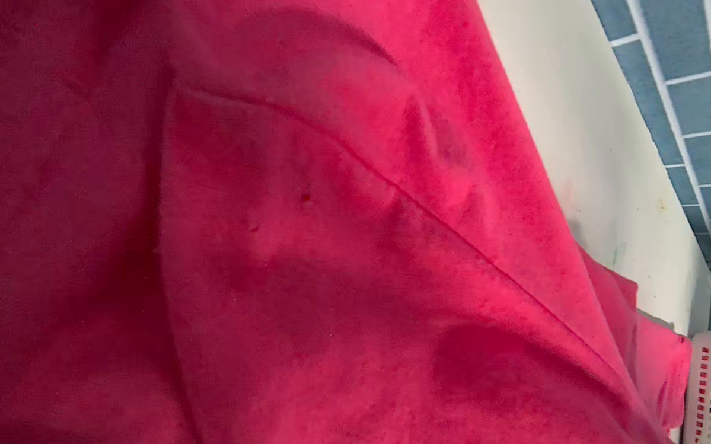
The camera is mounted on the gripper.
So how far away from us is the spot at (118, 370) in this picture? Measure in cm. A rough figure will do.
8 cm or so.
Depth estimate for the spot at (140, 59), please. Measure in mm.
I'd say 85 mm.
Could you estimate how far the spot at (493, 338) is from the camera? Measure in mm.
118 mm or so.
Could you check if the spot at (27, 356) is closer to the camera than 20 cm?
Yes
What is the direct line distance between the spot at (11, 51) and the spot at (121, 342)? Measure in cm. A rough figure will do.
Looks like 5 cm.
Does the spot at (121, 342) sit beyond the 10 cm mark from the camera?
No
